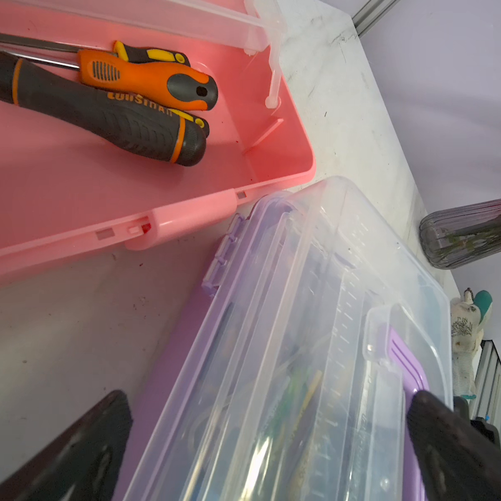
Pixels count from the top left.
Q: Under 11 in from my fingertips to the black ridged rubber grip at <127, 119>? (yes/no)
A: Yes.
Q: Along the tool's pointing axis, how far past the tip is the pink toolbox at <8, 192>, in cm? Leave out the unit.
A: 8.9
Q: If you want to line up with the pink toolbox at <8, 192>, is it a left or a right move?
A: left
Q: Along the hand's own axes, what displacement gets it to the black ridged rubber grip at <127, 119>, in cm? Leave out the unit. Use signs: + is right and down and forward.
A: -9.4, -7.6, 13.2
